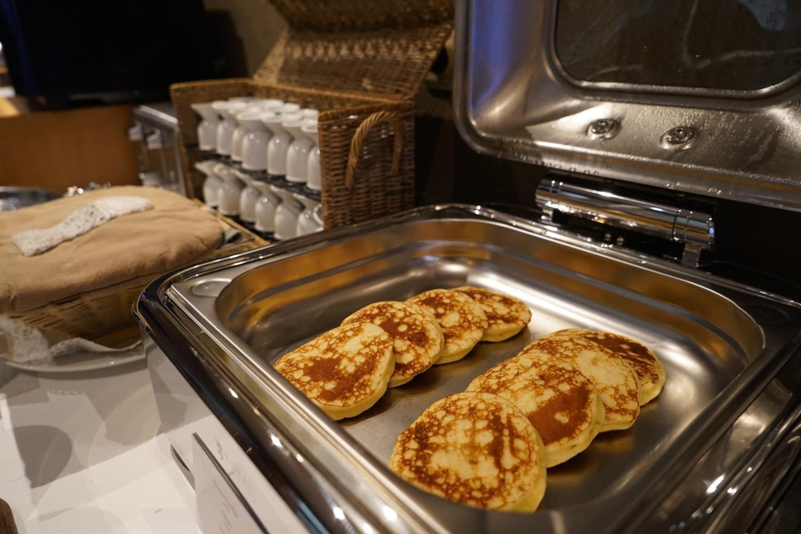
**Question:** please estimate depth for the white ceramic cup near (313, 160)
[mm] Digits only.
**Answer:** 842

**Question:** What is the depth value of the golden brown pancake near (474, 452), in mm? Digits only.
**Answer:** 467

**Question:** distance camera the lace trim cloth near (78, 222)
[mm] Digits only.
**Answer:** 766

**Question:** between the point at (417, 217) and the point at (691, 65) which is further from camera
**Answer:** point at (417, 217)

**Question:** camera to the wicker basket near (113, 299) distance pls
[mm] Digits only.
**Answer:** 707

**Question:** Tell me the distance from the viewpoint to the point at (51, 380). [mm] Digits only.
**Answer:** 722

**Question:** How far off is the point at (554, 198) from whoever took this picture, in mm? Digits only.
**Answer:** 714

